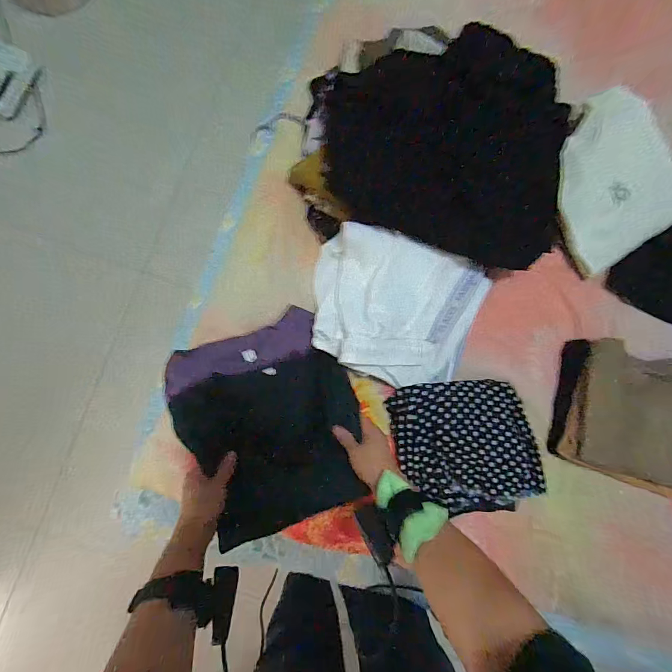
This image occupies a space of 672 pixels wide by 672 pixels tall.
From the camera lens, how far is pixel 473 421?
0.586 meters

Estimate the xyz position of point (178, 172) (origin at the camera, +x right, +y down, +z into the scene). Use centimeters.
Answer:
(-41.5, -43.1, 93.2)

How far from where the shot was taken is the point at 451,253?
0.571m

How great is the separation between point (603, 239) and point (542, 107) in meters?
0.261

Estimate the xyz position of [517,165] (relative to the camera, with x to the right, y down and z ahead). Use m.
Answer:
(0.275, -0.258, 0.537)

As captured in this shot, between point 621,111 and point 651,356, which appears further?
point 651,356

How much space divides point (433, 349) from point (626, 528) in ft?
1.704

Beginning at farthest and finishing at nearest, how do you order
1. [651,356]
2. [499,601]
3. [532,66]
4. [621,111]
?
[651,356], [621,111], [532,66], [499,601]

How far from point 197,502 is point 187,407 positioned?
0.128m

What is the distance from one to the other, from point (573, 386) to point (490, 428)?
187 millimetres

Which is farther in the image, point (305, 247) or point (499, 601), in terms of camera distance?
point (305, 247)

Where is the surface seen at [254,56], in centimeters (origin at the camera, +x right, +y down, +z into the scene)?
(-15.4, -52.9, 67.1)

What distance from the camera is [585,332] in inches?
25.25

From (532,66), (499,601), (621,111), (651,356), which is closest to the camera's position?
(499,601)

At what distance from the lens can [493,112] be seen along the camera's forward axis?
0.517 metres

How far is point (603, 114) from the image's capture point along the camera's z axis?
23.32 inches

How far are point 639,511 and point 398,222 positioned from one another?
2.311 feet

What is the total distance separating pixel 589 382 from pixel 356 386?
42.2 centimetres

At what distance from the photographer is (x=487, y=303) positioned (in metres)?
0.658

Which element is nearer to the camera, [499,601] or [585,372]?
[499,601]

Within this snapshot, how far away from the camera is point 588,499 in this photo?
654mm

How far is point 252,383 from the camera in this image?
54.9cm

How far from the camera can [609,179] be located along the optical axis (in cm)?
60.1
